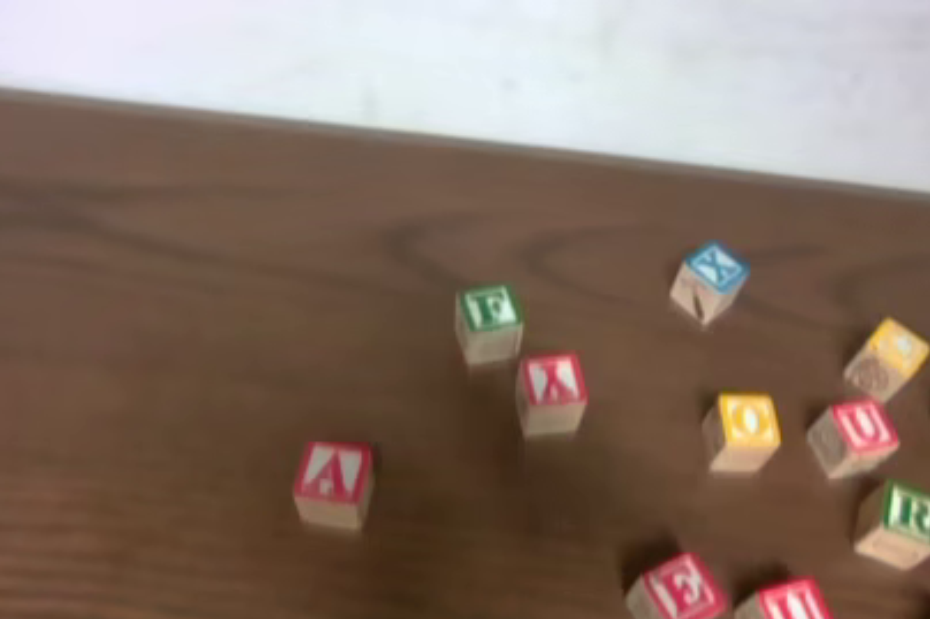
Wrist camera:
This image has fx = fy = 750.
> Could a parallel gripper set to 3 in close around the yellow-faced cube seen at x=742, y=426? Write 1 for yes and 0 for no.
1
